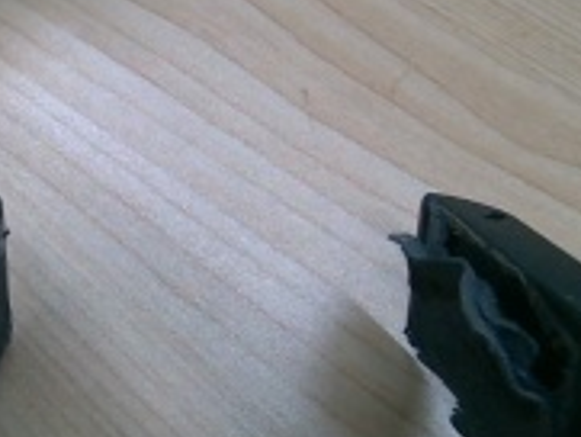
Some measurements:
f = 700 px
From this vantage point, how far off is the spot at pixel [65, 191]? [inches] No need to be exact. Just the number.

5

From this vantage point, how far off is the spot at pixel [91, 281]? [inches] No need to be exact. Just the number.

4

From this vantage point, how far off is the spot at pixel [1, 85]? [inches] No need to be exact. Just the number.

5

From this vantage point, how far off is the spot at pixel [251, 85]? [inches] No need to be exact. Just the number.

5

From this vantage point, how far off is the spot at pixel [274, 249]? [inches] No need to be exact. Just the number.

5

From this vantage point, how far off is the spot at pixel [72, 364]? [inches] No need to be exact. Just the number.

4

